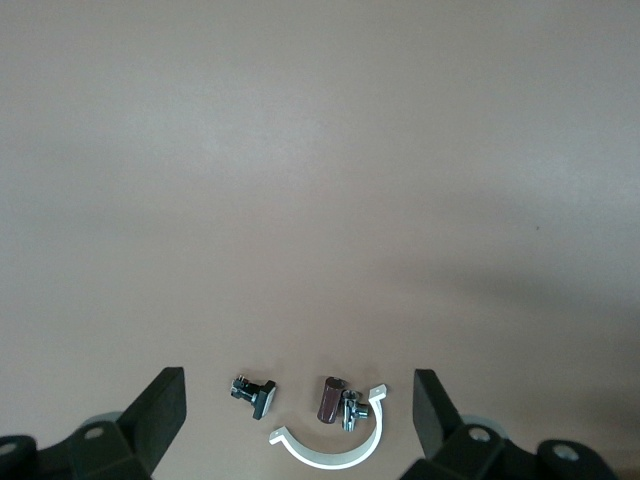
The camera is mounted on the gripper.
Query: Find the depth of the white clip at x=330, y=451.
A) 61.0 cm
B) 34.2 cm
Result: A)
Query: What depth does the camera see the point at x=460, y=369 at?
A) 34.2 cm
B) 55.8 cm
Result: B)
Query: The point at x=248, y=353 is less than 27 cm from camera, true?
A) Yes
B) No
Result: B)
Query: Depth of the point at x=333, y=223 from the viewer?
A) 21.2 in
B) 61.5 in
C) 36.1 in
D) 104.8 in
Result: A)
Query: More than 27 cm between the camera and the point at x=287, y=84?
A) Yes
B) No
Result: A)
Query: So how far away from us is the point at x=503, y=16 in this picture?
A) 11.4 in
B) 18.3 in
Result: B)
